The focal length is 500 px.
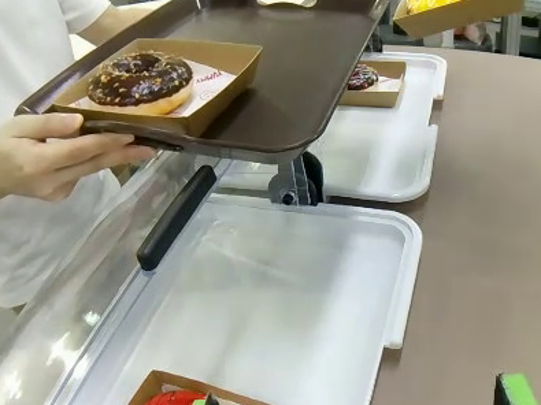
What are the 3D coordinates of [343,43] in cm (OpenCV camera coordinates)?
(7.8, -17.9, 53.3)

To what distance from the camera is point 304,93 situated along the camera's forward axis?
446 millimetres

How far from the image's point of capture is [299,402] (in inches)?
15.92

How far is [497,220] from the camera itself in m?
0.550

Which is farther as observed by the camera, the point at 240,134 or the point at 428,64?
the point at 428,64

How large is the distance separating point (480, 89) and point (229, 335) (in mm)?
630

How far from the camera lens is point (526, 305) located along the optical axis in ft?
1.466

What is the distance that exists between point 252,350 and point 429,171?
317 mm

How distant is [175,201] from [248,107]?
5.82 inches

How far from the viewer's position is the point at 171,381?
16.08 inches

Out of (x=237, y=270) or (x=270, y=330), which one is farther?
(x=237, y=270)

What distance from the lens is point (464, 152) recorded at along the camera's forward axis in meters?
0.668

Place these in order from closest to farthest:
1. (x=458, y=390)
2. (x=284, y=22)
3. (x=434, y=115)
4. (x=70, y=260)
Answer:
(x=70, y=260), (x=458, y=390), (x=284, y=22), (x=434, y=115)

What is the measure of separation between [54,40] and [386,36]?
6.849 ft

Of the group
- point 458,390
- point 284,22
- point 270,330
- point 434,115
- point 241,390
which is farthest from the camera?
point 434,115

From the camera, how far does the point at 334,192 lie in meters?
0.600

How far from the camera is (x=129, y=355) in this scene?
0.471 metres

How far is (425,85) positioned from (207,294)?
546 mm

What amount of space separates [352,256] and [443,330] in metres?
0.133

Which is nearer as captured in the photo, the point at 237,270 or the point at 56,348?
the point at 56,348

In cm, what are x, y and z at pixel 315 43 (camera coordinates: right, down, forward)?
(4.8, -18.0, 53.9)

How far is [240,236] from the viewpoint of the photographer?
58.5cm

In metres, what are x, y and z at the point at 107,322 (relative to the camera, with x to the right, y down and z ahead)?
(-0.093, 0.066, 0.266)
